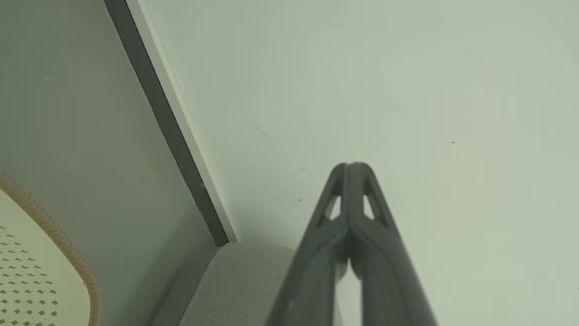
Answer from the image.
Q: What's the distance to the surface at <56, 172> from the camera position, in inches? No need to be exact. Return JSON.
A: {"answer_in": 23}
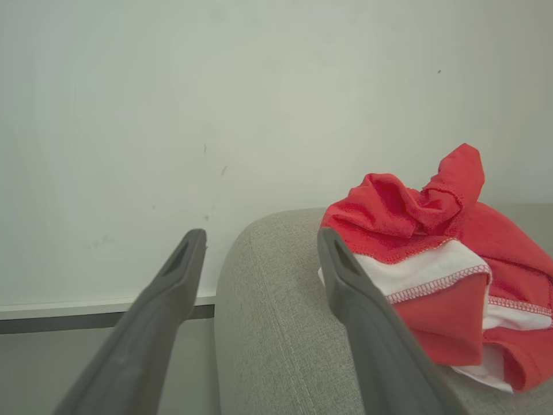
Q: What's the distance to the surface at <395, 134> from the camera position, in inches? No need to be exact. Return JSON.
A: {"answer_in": 21}
